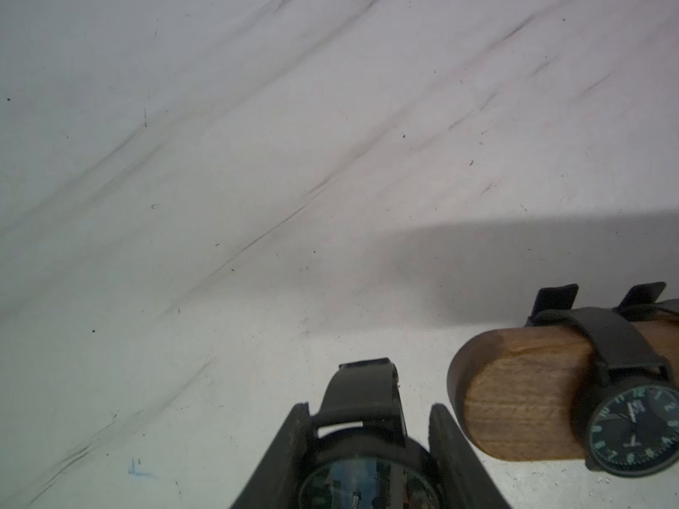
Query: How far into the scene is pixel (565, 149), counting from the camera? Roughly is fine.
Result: 21 cm.
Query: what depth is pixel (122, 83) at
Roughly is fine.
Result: 29 cm.
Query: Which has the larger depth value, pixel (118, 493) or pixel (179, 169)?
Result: Pixel (179, 169).
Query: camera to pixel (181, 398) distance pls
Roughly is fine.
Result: 24 cm.
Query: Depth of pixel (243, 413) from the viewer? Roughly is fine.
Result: 24 cm.
